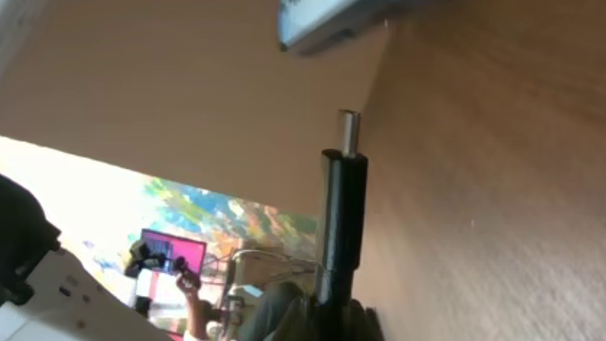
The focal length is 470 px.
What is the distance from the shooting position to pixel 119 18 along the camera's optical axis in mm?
760

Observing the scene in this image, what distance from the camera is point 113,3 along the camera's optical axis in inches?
29.70

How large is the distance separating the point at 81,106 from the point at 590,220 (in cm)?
75.8

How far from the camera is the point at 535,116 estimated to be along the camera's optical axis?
1.124 feet

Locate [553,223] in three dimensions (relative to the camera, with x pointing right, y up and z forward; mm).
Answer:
(166, -35, 302)

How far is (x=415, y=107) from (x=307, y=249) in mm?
1745

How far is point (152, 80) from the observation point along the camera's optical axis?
0.789 metres

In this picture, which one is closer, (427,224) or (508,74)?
(508,74)

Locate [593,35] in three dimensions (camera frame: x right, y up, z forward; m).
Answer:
(0.197, 0.091, 0.299)

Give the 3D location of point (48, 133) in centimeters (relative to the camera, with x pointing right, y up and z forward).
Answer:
(-41.9, 6.2, 79.9)

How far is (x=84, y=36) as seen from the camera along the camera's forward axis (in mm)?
763

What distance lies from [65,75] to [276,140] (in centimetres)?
35.7

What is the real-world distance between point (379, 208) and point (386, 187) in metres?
0.033

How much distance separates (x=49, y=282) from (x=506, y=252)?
311 millimetres

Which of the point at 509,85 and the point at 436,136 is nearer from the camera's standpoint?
the point at 509,85

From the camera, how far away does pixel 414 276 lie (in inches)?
19.13

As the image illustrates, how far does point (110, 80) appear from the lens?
30.86 inches

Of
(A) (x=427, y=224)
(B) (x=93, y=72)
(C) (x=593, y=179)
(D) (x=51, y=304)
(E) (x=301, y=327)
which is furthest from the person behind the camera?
(B) (x=93, y=72)

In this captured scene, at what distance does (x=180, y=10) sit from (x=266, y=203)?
0.359 m

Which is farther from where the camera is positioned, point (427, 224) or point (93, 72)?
point (93, 72)

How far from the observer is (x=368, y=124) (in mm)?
776

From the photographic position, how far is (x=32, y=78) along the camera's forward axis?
2.536ft

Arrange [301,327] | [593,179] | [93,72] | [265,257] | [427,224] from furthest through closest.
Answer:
[265,257] > [93,72] > [427,224] > [593,179] > [301,327]
